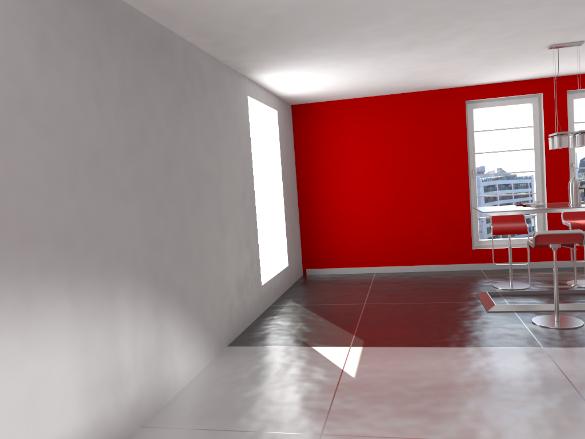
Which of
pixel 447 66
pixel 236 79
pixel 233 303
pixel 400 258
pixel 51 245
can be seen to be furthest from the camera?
pixel 400 258

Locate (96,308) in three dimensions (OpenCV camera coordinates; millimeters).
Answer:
(-1043, 474, 2701)

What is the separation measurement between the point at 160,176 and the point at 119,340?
1144 mm

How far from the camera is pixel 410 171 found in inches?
289

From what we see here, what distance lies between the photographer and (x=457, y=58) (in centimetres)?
534

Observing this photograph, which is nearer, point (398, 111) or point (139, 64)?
point (139, 64)

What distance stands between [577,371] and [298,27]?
3.18 m

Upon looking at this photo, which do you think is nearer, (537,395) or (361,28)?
(537,395)

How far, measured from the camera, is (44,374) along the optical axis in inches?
90.5

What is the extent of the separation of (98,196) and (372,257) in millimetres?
5353

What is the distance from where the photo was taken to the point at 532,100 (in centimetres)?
702

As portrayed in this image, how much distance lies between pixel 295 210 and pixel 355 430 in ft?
16.1

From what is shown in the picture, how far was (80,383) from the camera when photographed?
8.32 feet

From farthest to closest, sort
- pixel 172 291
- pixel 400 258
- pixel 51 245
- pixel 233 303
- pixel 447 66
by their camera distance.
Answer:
pixel 400 258
pixel 447 66
pixel 233 303
pixel 172 291
pixel 51 245

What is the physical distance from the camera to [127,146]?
122 inches

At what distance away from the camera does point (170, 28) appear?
12.2 feet

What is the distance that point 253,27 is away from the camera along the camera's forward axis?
382 centimetres

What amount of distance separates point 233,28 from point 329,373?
8.75 ft

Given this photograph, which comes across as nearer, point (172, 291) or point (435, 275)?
point (172, 291)

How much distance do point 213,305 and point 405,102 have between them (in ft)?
14.7

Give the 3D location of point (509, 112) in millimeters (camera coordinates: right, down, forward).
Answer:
(3042, -1495, 7108)

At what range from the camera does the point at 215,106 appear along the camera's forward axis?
457cm

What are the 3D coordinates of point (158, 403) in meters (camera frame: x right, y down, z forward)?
(-0.87, 1.19, 3.29)
